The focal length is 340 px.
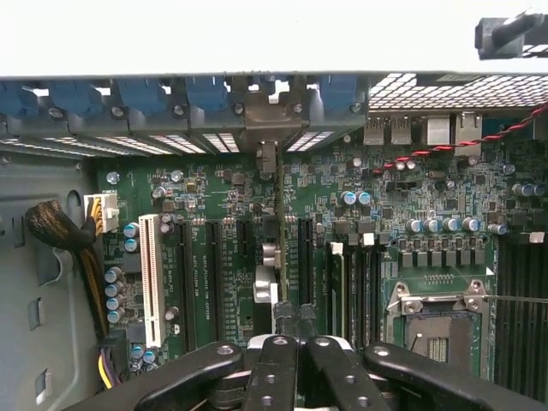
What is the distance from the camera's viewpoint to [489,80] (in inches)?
5.48

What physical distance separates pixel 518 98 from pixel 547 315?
16.7cm

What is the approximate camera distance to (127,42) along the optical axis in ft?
0.240

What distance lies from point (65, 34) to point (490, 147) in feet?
0.832

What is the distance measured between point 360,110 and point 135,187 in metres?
0.161

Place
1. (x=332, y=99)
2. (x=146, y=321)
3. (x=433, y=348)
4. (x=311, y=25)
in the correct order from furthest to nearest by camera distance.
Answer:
(x=433, y=348), (x=146, y=321), (x=332, y=99), (x=311, y=25)

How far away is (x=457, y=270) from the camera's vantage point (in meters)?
0.238

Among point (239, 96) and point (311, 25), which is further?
point (239, 96)

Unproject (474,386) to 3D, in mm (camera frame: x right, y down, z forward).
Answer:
(47, 41, 78)

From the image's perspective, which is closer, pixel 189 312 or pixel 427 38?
pixel 427 38

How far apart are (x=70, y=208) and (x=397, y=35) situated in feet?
0.664

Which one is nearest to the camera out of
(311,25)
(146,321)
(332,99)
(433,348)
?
(311,25)

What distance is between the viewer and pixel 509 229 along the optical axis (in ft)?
0.778

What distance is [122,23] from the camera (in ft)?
0.238

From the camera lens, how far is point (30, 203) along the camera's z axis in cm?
16.5

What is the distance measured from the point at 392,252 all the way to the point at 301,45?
188mm

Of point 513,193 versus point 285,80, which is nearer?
point 285,80

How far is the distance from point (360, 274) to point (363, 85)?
0.494 feet

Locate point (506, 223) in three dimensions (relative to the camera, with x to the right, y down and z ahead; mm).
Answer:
(166, 10, 237)

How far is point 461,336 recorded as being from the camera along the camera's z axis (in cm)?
24.1

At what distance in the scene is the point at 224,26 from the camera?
0.074 meters

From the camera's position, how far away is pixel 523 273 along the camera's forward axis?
0.239 metres

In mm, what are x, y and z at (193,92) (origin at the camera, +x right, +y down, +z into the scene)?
(-24, -36, 103)
